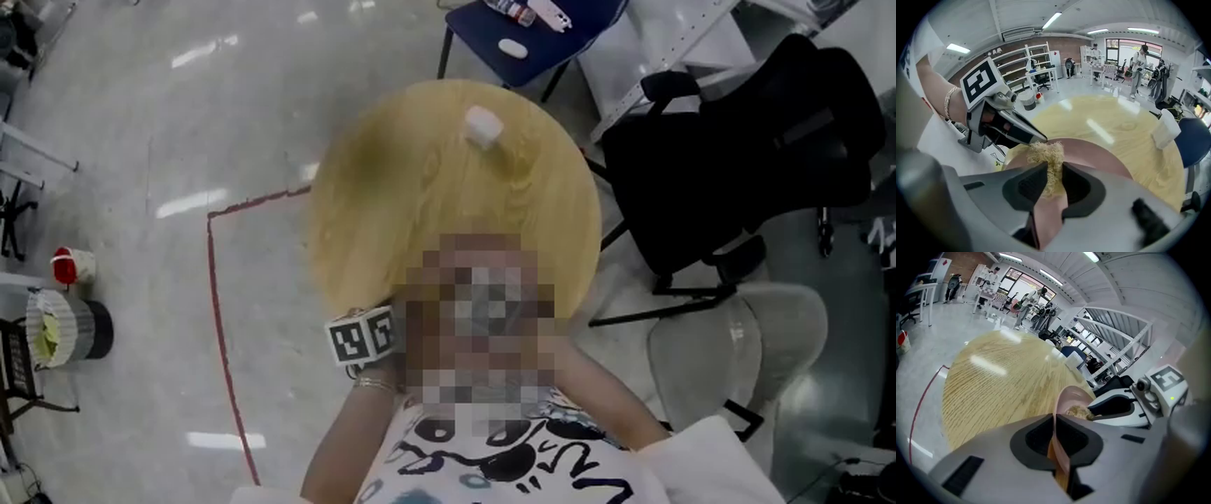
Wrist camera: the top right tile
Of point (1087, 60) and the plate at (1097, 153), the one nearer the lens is the plate at (1097, 153).
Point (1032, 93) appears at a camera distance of 68.2 in.
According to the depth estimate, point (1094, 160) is 5.1 in from the camera.
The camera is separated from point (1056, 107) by 11.7 in.
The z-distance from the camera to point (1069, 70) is 141.6 in.
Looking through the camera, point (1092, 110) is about 9.7 in away.
